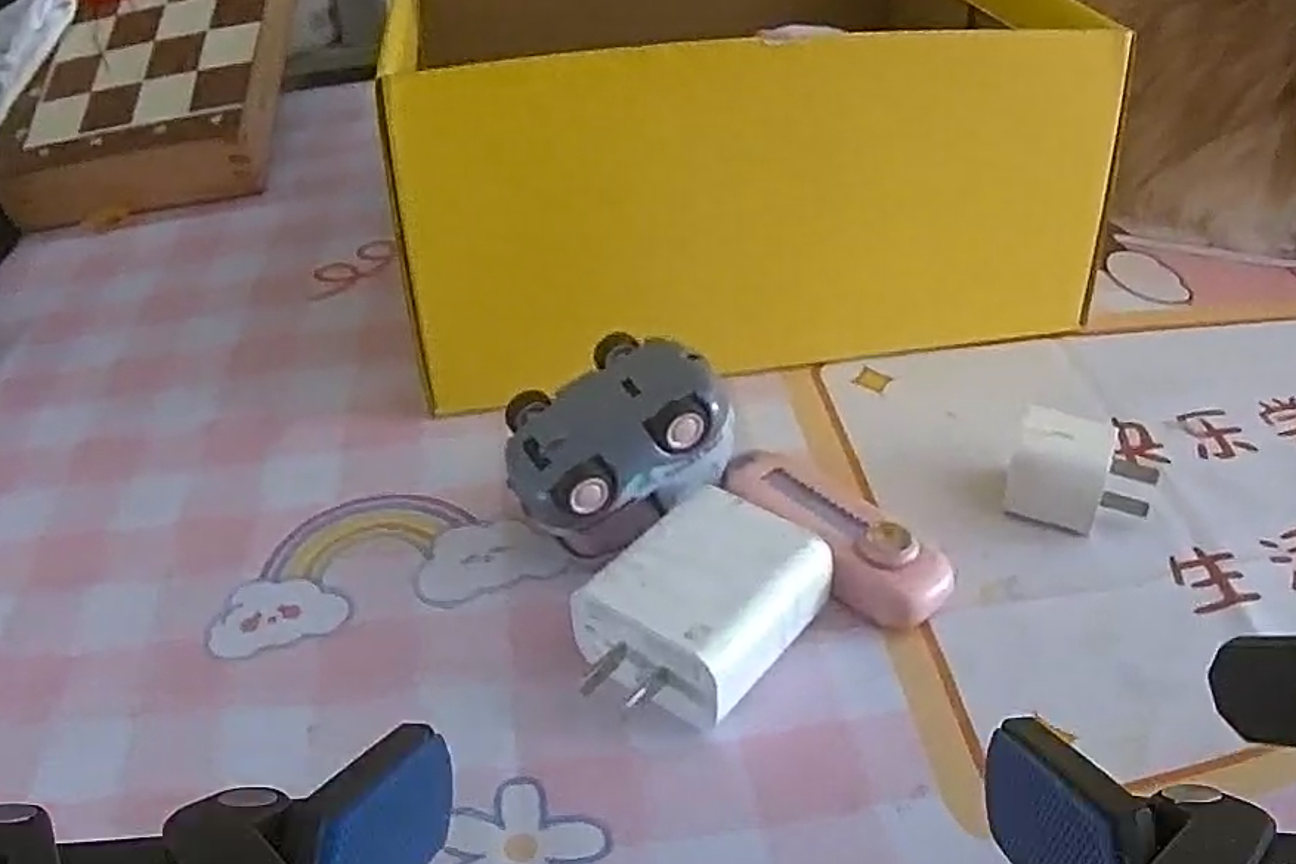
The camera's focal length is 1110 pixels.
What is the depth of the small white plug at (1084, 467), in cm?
31.7
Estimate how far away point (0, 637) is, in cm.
27.2
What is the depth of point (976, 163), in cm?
33.6
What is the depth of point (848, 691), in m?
0.27
